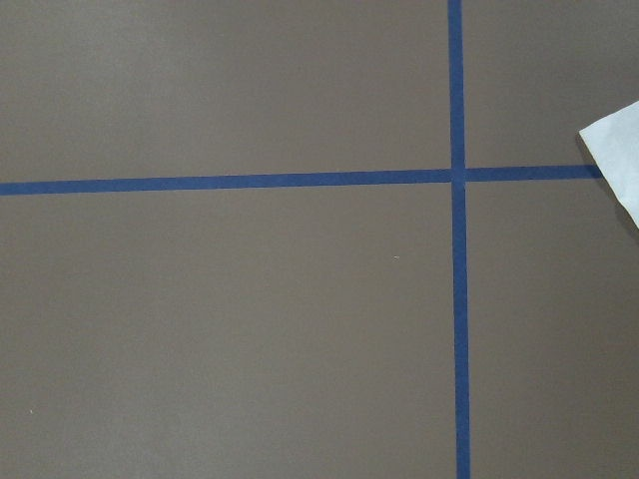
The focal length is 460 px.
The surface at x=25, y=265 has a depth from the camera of 37.0 cm.
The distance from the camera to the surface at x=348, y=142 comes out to 34.3 cm.
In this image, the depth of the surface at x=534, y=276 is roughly 33.2 cm.
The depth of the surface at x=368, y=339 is 34.4 cm.
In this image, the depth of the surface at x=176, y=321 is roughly 35.8 cm.
